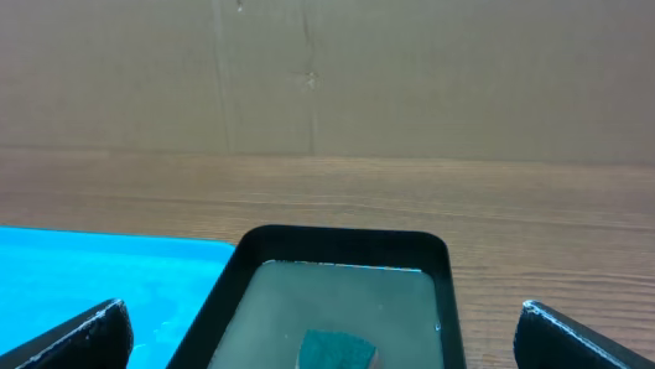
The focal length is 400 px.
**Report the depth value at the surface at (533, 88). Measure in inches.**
approx. 21.6 in

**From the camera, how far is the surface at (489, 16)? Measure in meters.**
approx. 0.521 m

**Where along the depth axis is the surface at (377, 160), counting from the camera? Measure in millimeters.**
approx. 621 mm

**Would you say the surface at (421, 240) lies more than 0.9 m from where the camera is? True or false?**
false

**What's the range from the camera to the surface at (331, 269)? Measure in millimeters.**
approx. 391 mm

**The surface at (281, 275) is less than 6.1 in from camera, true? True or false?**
false

